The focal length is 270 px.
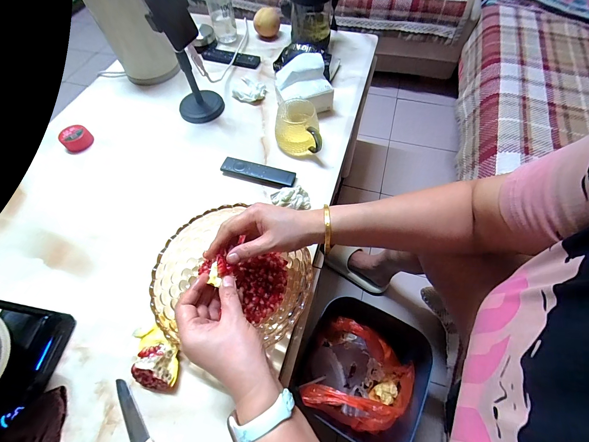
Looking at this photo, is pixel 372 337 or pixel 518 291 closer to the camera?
pixel 518 291

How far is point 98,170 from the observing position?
60.4cm

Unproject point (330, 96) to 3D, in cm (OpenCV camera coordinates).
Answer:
(8.3, -28.7, 61.8)

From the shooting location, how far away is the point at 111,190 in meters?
0.571

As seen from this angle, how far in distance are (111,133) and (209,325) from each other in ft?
2.000

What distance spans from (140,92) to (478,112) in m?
0.992

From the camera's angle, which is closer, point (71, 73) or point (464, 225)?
point (464, 225)

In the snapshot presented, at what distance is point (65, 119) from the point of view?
666 mm

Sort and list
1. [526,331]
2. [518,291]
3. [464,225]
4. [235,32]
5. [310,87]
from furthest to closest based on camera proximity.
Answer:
[235,32] → [310,87] → [464,225] → [518,291] → [526,331]

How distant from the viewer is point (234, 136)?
2.040 feet

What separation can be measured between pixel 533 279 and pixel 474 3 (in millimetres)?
1348

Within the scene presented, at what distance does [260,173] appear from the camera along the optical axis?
55.5cm

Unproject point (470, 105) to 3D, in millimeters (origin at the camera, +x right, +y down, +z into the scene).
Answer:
(578, -379, 879)

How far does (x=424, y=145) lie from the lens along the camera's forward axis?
47.53 inches

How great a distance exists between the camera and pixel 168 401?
0.377 m

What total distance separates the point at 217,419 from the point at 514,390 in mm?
347

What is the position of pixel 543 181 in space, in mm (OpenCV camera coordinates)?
(229, -36, 245)

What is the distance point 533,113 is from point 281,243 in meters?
0.846

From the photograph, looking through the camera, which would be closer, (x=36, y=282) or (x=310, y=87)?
(x=36, y=282)

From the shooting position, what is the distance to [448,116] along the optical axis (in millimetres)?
1292

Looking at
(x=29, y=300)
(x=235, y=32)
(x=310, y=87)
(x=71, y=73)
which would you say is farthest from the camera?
(x=71, y=73)

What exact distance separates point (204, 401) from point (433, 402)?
640 mm

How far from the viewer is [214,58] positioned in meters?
0.761
